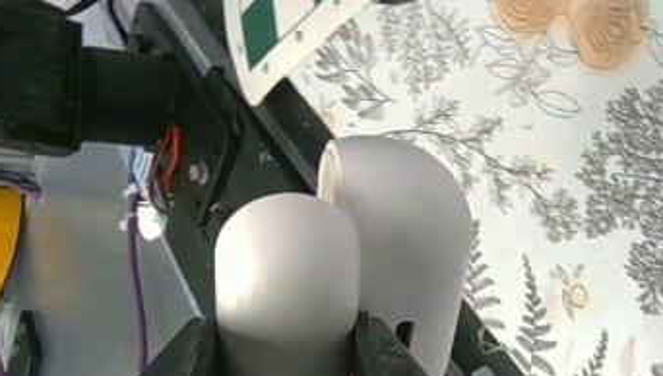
How far away from the viewer does point (441, 156) sit? (Unit: mm)

351

Checking: how far is point (382, 365) from point (580, 287)? (Unit: mm)

194

Distance of point (138, 198) from camera < 290 millimetres? Reply YES or NO.

NO.

Checking: how far is point (456, 216) from my camera right now? (Unit: mm)

142

Could you estimate how far point (284, 223) is from the camera? (Unit: mm)

128

Any idea how far point (456, 216) is from point (441, 156)? (Unit: mm)

211

